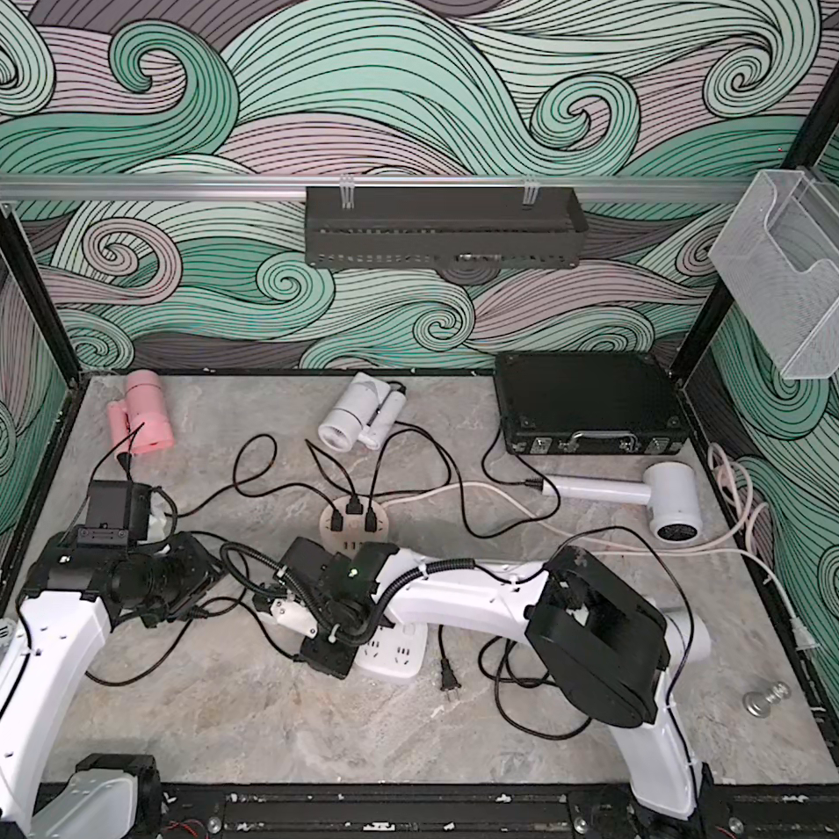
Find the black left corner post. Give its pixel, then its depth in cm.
(11, 232), 101.5 cm
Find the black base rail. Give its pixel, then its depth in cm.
(517, 827), 75.9 cm
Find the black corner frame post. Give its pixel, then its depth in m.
(700, 345), 1.192 m
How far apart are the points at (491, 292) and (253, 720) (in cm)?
79.8
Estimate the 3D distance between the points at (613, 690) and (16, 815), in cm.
42.7
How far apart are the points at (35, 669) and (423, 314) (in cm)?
89.2
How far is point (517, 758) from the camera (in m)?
0.802
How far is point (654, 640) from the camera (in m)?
0.530
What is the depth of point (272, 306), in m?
1.172
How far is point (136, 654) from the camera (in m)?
0.886
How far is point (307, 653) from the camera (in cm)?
77.8
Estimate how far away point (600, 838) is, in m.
0.733
